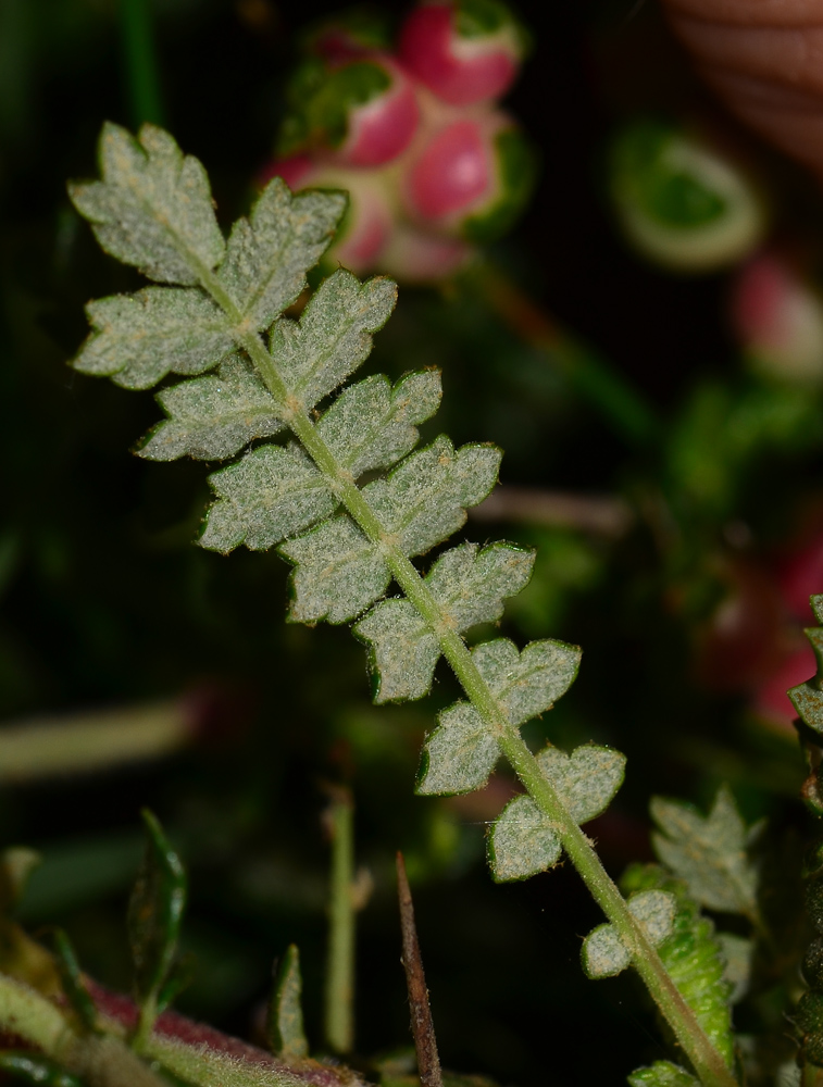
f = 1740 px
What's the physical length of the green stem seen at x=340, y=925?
About 0.011 metres
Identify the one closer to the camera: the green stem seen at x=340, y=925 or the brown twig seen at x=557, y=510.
The green stem
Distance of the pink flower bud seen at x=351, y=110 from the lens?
About 0.080 metres
